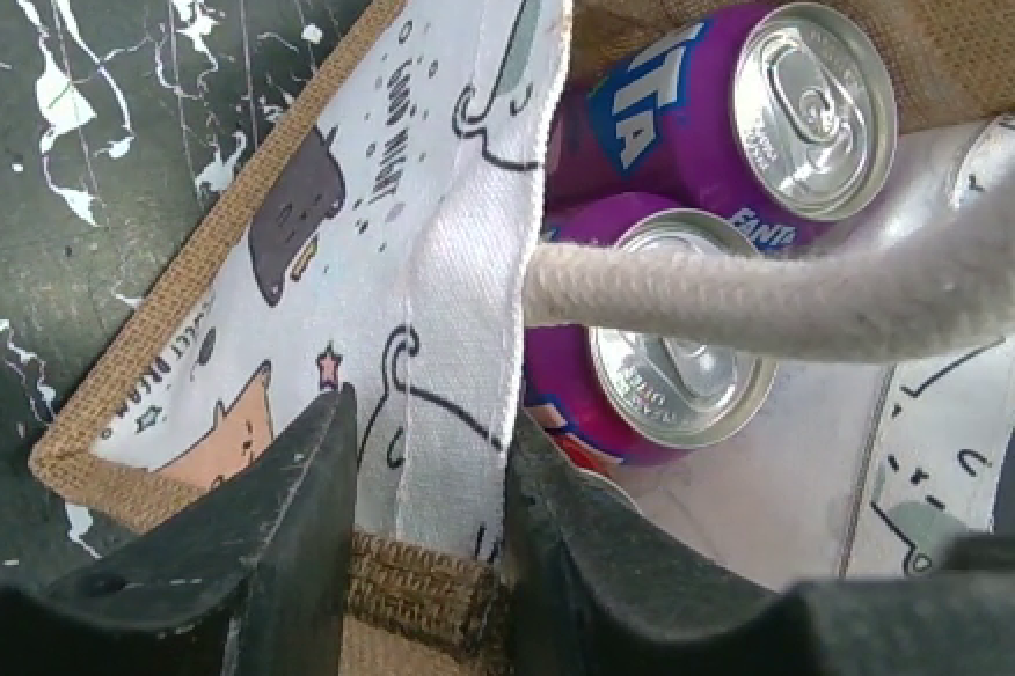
[INFO] object width the purple Fanta can near <756, 116>: 5 centimetres
[INFO] depth of the purple Fanta can near <756, 116>: 21 centimetres
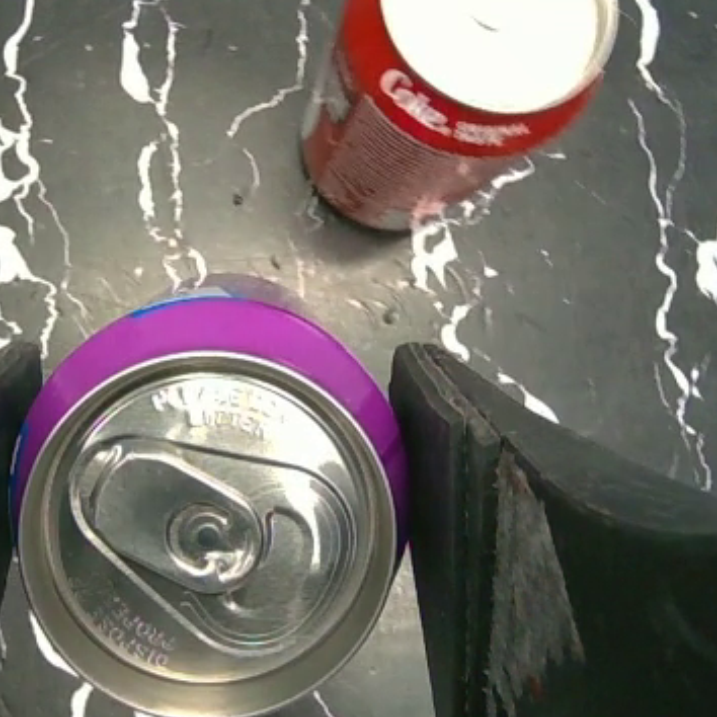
[INFO] object width the purple can near <211, 464>: 6 centimetres
[INFO] depth of the red can near <472, 47>: 18 centimetres
